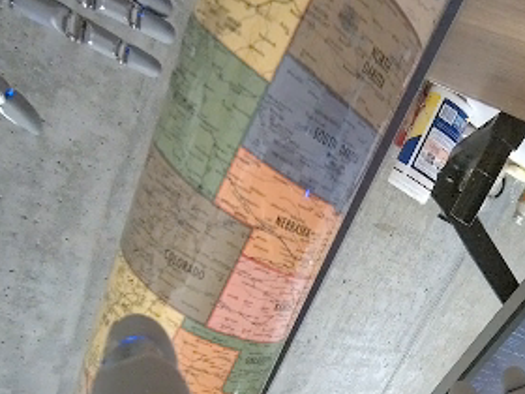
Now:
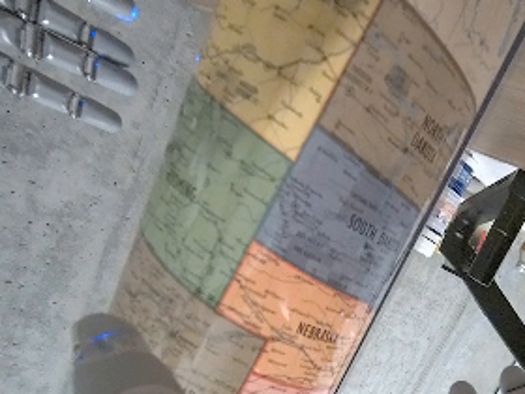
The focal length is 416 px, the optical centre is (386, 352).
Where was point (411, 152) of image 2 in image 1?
[363, 78]
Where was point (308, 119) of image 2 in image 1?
[280, 48]
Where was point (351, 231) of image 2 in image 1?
[316, 142]
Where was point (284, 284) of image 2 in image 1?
[264, 183]
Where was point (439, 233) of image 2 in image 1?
[431, 178]
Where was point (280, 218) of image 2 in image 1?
[260, 128]
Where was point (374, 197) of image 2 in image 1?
[333, 114]
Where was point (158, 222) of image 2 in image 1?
[167, 133]
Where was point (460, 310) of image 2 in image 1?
[457, 262]
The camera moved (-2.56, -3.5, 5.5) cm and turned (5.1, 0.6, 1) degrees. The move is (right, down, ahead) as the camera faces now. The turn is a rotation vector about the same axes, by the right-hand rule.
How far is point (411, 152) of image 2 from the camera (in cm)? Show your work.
Same point in image 1: (363, 78)
Lens distortion: small, but non-square pixels can throw off triangulation
Estimated depth ≈ 16.3 cm
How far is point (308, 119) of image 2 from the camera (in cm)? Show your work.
Same point in image 1: (280, 48)
Lens distortion: small, but non-square pixels can throw off triangulation
Estimated depth ≈ 14.5 cm
